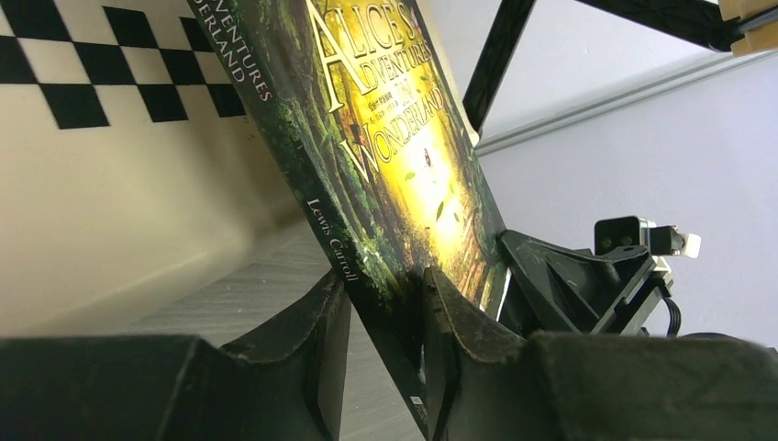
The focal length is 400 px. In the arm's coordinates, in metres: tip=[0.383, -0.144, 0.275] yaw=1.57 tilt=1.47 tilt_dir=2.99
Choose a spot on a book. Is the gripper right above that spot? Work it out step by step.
Book: pixel (330, 62)
Going straight down, the gripper lands at: (330, 285)
Error right in the image ≈ -0.054 m
Error up in the image ≈ 0.047 m
Image right, in the arm's axes = (cos(yaw), sin(yaw)) = (cos(1.57), sin(1.57)) = (0.001, 1.000)
Image up, in the arm's axes = (-sin(yaw), cos(yaw)) = (-1.000, 0.001)
Move = error right · image right + error up · image up = -0.054 · (0.001, 1.000) + 0.047 · (-1.000, 0.001) = (-0.047, -0.054) m
Target = tip + move = (0.383, -0.144) + (-0.047, -0.054) = (0.336, -0.198) m
Distance to move = √((-0.047)² + (-0.054)²) = 0.072 m
Lined up (within 0.02 m)? 0.072 ≥ 0.02, so no
